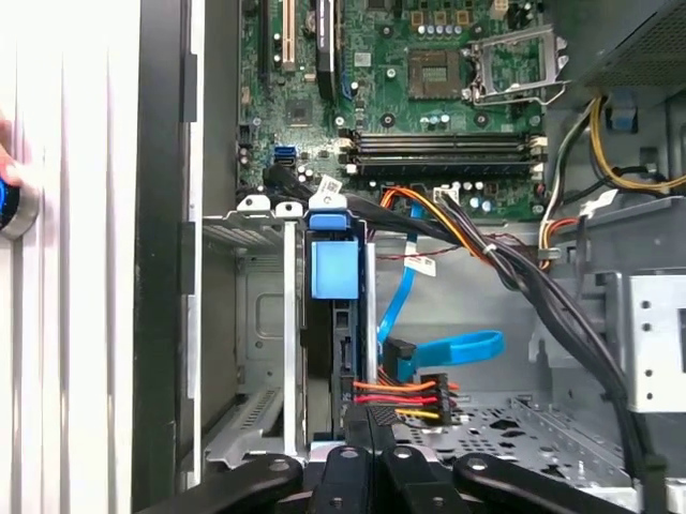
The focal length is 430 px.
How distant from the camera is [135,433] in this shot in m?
0.175

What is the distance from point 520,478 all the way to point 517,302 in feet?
0.873

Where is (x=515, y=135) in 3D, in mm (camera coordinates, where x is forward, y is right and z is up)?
(332, 137, 99)

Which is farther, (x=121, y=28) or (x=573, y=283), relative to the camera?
(x=121, y=28)

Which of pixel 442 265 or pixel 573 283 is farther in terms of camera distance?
pixel 442 265

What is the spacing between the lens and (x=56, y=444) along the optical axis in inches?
13.70

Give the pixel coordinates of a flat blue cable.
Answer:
(449,348)

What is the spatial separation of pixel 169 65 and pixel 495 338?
0.196 meters

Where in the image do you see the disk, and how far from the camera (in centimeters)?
(343, 345), 19.8 centimeters

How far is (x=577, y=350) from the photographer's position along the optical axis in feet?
0.736

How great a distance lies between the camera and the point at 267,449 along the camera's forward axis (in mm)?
208

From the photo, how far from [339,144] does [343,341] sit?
6.93 inches

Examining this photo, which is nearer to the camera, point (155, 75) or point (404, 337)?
point (155, 75)

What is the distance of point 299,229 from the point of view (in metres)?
0.204

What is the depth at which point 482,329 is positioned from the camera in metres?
0.349

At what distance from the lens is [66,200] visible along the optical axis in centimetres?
35.9

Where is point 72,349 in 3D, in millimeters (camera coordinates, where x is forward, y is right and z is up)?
(352, -224, -73)

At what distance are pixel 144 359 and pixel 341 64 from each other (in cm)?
24.5

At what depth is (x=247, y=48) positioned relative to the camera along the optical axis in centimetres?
34.4
